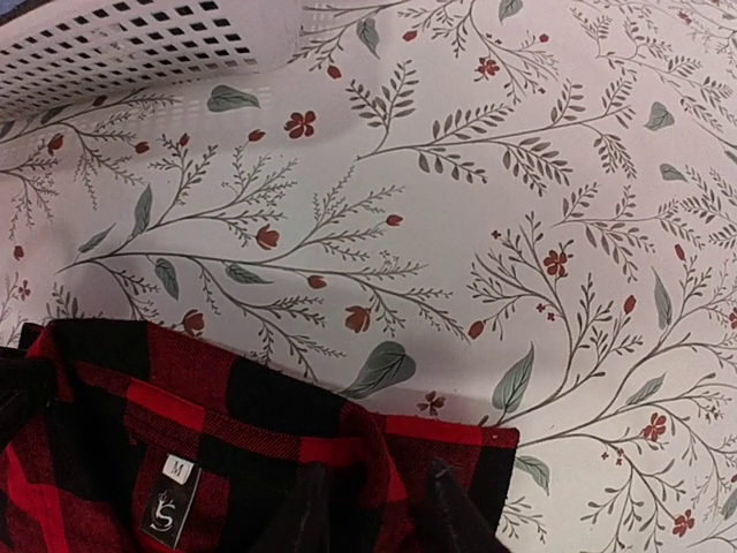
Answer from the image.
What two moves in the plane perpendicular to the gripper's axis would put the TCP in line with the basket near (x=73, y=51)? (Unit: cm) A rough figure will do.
The gripper should go 14 centimetres to the left and 13 centimetres up.
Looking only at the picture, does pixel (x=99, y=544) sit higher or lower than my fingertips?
In the picture, pixel (x=99, y=544) appears lower than the fingertips.
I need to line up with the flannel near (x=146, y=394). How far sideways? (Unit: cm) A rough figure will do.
My estimate is 9 centimetres to the left.
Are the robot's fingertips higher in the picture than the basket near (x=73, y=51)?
No.
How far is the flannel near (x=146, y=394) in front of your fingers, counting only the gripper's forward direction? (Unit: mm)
37 millimetres more.
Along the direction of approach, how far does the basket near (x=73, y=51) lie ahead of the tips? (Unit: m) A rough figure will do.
0.09 metres ahead.
